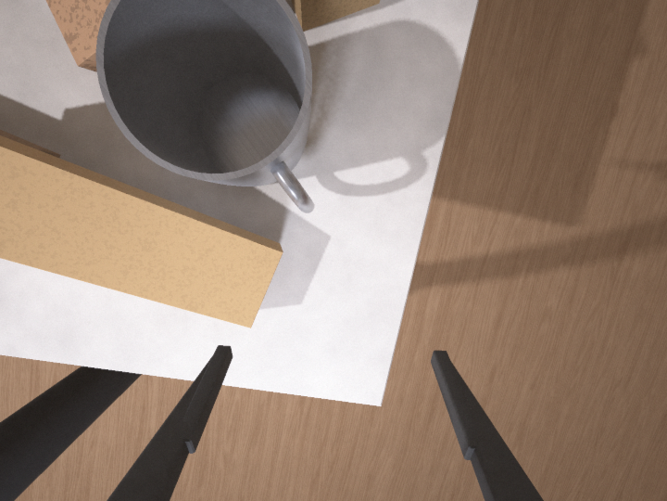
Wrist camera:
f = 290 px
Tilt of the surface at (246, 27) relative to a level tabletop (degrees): 88°
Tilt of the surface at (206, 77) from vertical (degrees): 4°
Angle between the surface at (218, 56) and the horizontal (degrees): 87°
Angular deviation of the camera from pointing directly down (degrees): 10°
